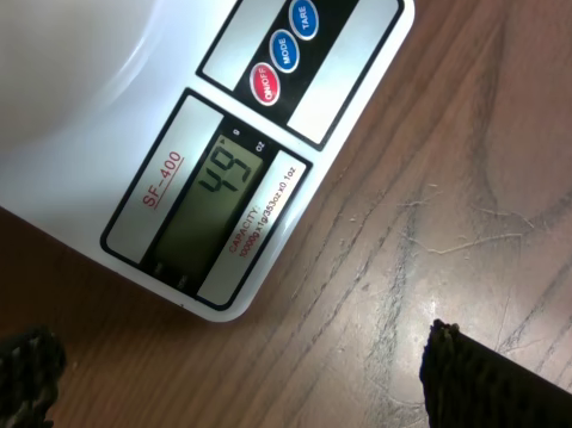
Measured from the camera, the display is one hundred forty-eight millimetres away.
Side to side, the width of the display is about twenty millimetres.
Physically, the display is about fifty-three millimetres in length.
